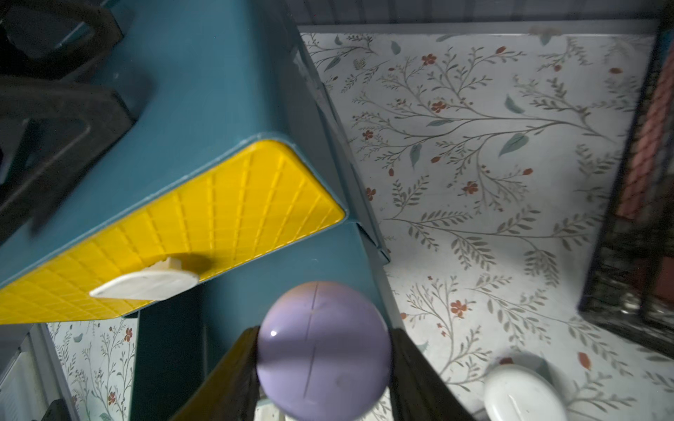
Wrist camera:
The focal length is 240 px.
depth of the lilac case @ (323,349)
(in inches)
3.0 in
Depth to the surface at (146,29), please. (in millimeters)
131 mm
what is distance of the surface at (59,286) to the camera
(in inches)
4.2 in
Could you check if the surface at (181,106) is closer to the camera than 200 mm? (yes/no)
yes
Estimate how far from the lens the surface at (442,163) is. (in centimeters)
26.6 cm
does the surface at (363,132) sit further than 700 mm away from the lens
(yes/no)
no
